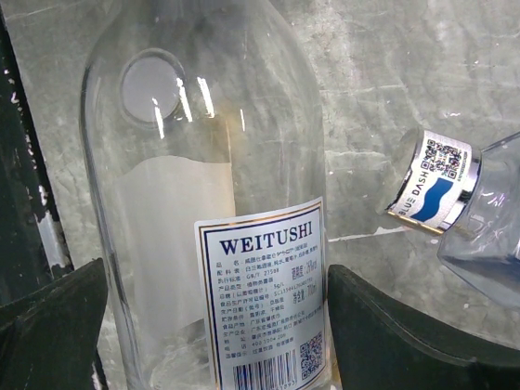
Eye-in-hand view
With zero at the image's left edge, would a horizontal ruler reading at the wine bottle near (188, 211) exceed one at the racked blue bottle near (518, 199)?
no
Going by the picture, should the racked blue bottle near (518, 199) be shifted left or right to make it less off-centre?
left
